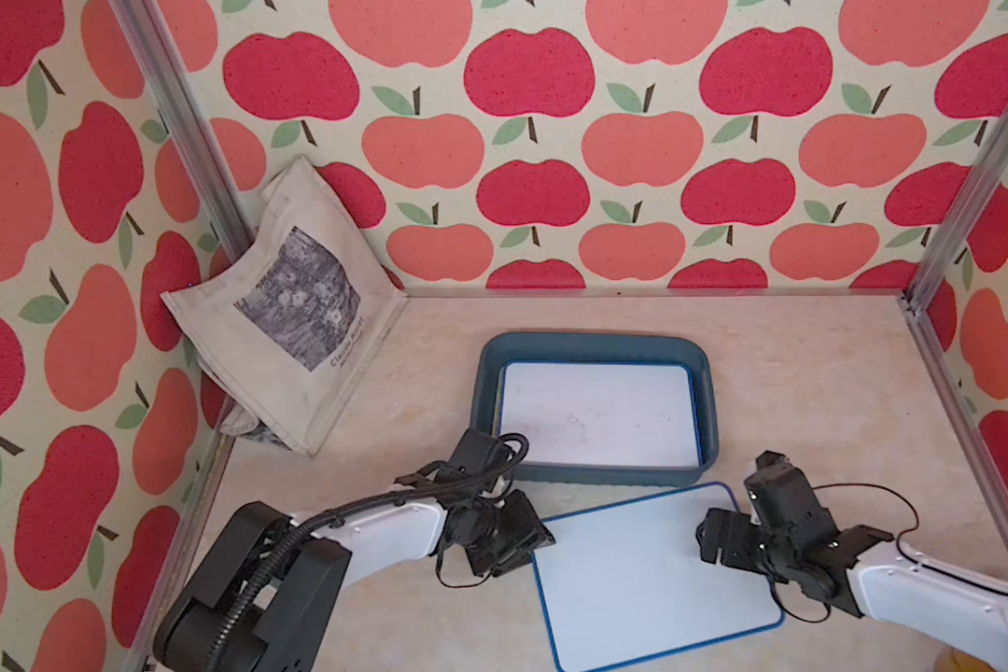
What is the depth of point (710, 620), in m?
0.872
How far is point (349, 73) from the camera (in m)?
0.966
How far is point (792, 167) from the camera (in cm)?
108.2
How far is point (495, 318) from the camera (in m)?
1.211
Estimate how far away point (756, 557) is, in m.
0.794
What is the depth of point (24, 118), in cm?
70.7
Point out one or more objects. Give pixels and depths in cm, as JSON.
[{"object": "beige printed canvas bag", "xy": [284, 337], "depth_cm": 104.1}]
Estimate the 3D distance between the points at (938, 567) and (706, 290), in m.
0.751
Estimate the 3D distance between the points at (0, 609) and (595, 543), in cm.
66.6
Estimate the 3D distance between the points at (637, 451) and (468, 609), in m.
0.329
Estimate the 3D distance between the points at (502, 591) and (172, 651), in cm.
47.7
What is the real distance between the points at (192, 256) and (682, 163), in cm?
77.8
